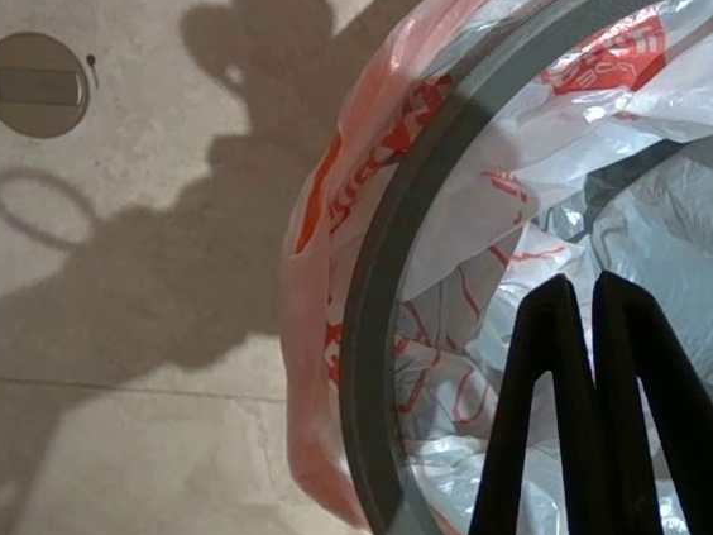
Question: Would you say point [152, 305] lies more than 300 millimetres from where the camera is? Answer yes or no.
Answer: Yes

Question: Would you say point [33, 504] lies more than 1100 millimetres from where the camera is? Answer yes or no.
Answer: No

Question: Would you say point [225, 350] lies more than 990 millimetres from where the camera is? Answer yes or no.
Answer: No

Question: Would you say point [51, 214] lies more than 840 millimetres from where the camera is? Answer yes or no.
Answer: No

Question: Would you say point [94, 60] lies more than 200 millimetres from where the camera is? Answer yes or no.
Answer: Yes

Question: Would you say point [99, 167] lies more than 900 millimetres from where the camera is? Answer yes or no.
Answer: No

